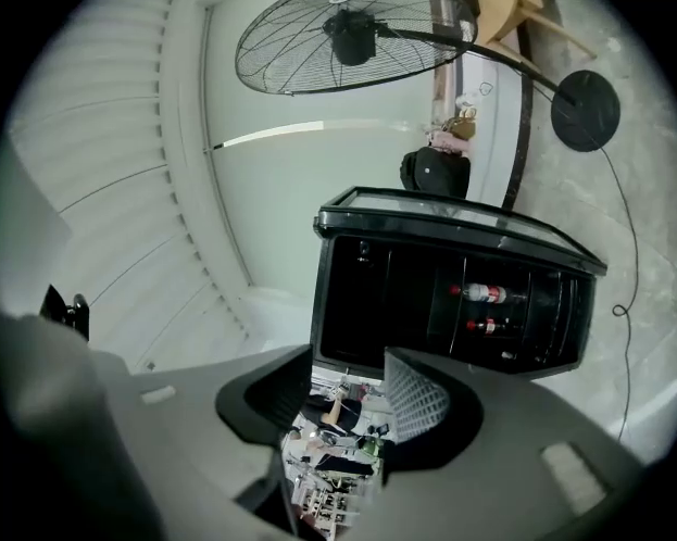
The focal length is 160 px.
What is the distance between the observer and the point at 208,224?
1.477 m

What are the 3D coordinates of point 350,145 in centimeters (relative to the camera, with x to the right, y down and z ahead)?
(7.9, -90.6, 100.3)

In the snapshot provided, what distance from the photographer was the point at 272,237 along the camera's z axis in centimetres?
164.0

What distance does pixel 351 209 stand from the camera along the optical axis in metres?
0.341

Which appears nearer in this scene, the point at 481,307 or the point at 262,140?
the point at 481,307

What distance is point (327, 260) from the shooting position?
0.409 metres

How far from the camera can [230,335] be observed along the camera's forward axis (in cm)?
225.7

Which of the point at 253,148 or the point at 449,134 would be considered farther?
the point at 253,148

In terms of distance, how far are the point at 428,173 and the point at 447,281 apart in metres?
0.716

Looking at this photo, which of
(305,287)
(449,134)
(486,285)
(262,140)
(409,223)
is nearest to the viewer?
(409,223)

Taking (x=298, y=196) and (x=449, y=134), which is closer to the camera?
(x=449, y=134)

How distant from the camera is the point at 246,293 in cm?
213.3

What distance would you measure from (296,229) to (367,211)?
130.5 cm

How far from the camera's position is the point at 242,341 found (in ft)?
8.282

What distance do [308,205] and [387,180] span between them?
687 millimetres

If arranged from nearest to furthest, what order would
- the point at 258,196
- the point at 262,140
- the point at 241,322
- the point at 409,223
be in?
the point at 409,223, the point at 262,140, the point at 258,196, the point at 241,322

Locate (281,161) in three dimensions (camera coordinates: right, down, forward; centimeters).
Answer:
(-47.3, -89.7, 116.4)

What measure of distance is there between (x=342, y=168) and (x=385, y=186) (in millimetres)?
348

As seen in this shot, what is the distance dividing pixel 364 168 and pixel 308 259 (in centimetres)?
101.9

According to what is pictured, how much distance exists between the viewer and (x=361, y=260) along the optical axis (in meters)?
0.453

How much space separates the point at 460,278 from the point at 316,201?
1.185 metres

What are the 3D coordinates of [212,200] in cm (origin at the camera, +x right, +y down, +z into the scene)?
(-137.2, -75.1, 144.8)

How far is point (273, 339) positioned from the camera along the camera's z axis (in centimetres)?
270.7
